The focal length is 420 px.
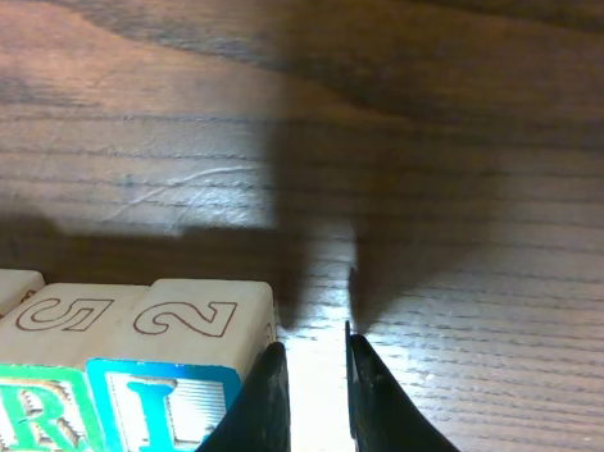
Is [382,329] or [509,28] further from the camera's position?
[382,329]

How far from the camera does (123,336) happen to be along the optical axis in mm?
82

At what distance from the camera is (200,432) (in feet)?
0.26

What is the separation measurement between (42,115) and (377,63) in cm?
7.3

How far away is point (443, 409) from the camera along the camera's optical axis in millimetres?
107

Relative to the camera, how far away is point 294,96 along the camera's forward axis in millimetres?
83

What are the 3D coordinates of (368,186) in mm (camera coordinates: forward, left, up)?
(88, -14, 8)

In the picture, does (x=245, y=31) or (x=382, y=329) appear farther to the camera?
(x=382, y=329)

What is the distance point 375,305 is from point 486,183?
0.04 meters

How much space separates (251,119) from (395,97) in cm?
2.9

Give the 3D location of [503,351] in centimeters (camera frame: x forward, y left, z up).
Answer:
(9.9, -4.8, -3.0)

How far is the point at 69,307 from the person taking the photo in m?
0.10

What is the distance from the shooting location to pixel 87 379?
0.254 ft

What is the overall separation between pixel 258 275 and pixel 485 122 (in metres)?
0.06

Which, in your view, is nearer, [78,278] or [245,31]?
[245,31]

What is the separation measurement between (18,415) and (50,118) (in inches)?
2.45

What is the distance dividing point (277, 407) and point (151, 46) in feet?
0.24

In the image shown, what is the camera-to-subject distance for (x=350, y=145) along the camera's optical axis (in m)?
0.09

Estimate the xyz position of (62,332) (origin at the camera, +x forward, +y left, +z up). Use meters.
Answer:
(0.086, 0.050, -0.022)

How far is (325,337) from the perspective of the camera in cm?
10.4

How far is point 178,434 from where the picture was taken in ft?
0.27
